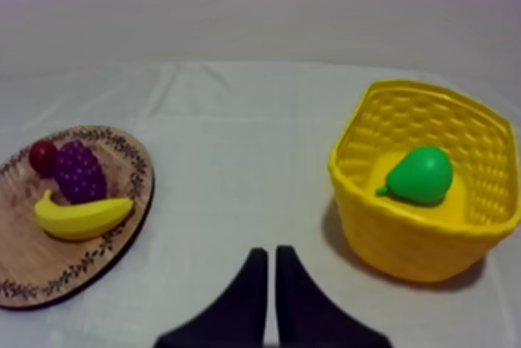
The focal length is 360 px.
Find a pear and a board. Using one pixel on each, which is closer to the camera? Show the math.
Pear: at (421, 174), depth ≈ 38.0 cm
Board: at (22, 260), depth ≈ 32.3 cm
Compare the depths: 32.3 < 38.0
Closer: board
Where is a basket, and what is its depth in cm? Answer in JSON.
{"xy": [410, 242], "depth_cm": 27.9}
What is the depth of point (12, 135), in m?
0.49
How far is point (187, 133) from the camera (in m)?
0.49
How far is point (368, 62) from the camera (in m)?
0.64
